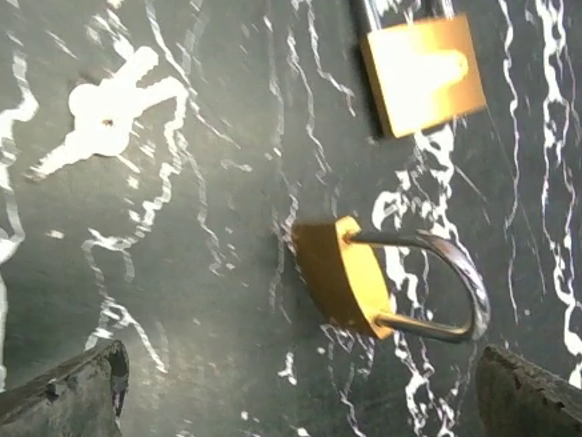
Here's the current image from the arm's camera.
Question: Which way should the gripper move sideways to bump into the brass padlock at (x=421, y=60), right or left, from the camera's view?
A. right B. left
Answer: A

Question: If x were measured leftward from the right edge, which of the brass padlock and the image centre would have the higher x, the centre or the object?
A. the object B. the centre
Answer: B

